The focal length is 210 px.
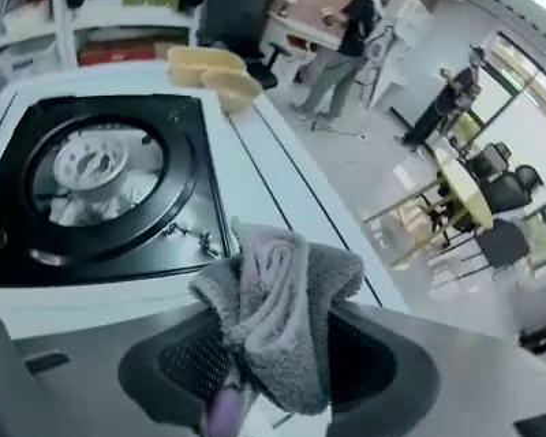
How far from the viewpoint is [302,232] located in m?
0.29

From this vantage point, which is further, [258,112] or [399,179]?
[399,179]

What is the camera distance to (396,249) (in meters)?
1.61

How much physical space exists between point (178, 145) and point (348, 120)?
2.85 m

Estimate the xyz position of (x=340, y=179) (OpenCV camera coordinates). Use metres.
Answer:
(0.608, -0.344, 1.777)

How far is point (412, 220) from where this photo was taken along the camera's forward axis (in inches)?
56.73

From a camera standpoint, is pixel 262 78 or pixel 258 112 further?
pixel 262 78

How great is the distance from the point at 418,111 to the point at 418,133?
3.304 ft

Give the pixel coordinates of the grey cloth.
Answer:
(280, 303)

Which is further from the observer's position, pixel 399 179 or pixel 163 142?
pixel 399 179

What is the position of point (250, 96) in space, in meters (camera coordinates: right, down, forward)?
(-0.048, -0.255, 0.388)

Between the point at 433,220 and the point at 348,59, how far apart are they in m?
1.78

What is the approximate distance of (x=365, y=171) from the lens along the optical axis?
6.587 feet

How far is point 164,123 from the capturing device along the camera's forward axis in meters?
0.19

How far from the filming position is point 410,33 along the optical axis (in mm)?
2253

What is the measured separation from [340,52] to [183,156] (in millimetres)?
2007

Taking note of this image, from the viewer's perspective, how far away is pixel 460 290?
1711 mm

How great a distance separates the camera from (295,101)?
2.23 m
